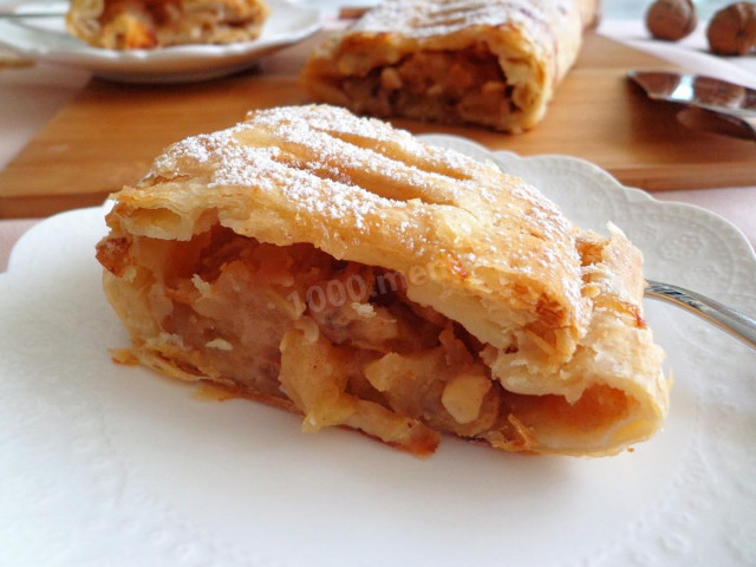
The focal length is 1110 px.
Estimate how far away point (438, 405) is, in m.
0.222
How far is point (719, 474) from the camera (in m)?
0.202
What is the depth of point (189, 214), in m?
0.218
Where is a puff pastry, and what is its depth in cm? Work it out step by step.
Location: (380, 289)
Edges: (111, 214), (659, 365)
Size in pixels = √((659 - 111)² + (365 - 214)²) = 568 px
Real size ≈ 11.3 cm
Distance from the camera = focal length · real size / size in pixels = 1110 · 11.3 / 568 = 22.1 cm
